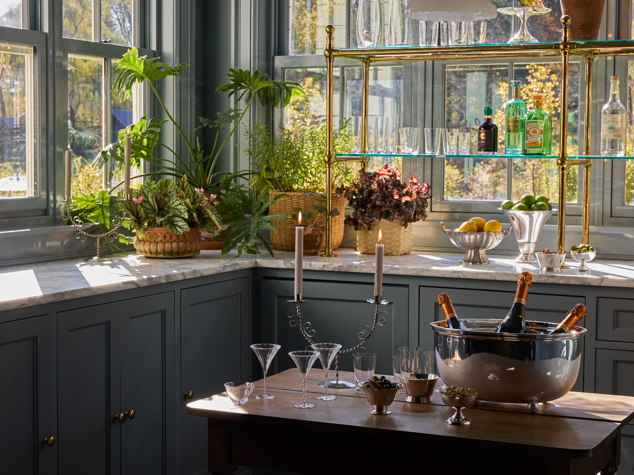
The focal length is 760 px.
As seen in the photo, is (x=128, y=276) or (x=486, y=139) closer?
(x=128, y=276)

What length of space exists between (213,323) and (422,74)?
164cm

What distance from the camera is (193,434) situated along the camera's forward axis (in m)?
3.01

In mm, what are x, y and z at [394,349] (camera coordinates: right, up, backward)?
(319, -462, -3144)

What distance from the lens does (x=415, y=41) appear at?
3.63 metres

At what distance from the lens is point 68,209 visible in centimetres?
302

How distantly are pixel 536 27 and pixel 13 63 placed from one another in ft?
7.69

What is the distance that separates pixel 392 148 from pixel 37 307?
5.94 ft

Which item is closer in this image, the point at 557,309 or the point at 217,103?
the point at 557,309

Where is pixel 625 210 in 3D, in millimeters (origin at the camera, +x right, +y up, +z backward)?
(1417, 125, -3504)

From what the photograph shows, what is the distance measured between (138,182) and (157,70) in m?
0.55

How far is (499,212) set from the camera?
3.70m

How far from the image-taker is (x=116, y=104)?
11.9 ft

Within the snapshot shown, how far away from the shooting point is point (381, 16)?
3599 millimetres

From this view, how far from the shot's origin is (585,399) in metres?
1.77

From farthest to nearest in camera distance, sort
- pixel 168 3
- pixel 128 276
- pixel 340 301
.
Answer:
pixel 168 3 > pixel 340 301 > pixel 128 276

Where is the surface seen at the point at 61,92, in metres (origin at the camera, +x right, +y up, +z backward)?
(-1.09, 0.62, -3.26)

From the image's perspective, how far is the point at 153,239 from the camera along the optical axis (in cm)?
323

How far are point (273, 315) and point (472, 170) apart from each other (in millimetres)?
1230

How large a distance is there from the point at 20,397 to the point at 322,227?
165cm

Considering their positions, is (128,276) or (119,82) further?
(119,82)

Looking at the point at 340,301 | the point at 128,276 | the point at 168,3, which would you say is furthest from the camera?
the point at 168,3

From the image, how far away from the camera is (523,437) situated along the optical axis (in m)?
1.47
